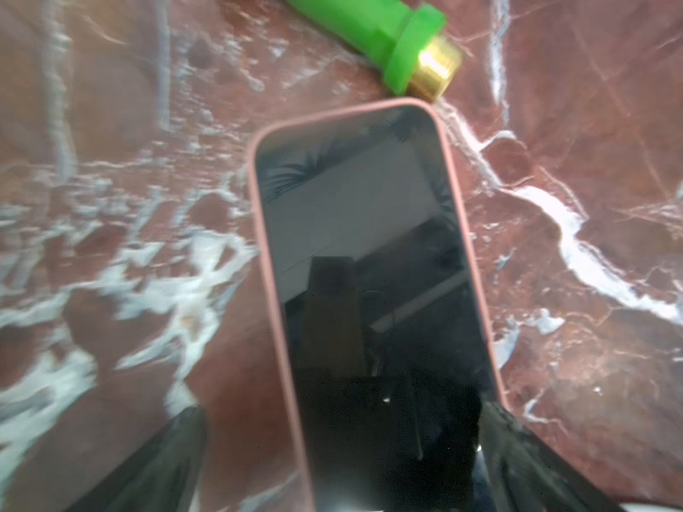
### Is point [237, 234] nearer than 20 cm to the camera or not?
yep

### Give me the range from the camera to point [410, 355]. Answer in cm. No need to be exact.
roughly 10 cm

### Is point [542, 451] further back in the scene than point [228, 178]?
nope

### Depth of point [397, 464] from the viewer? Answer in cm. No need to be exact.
roughly 10 cm

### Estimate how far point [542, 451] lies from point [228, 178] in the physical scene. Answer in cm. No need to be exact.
roughly 13 cm

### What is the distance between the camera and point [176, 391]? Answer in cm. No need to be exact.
roughly 11 cm

